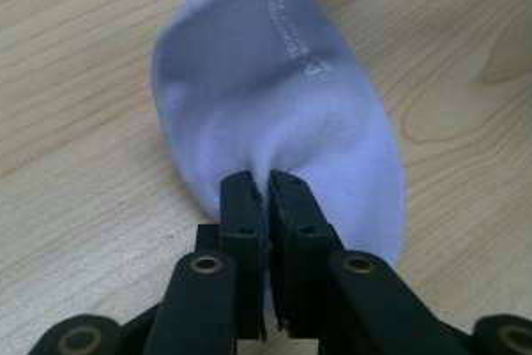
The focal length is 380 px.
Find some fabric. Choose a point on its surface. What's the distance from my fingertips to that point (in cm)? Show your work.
Where the fingertips would meet: at (255, 204), depth ≈ 11.2 cm
Fabric: at (269, 105), depth ≈ 10.1 cm
Ahead = object depth - fingertip depth = 10.1 - 11.2 = -1.1 cm
Right of the fingertips ≈ 0.3 cm
Down from the fingertips ≈ -2.7 cm
Total distance = √(ahead² + right² + down²) = √((-1.1)² + 0.3² + (-2.7)²) = 2.9 cm
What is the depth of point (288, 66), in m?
0.110
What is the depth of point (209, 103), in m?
0.104
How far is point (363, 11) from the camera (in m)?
0.147
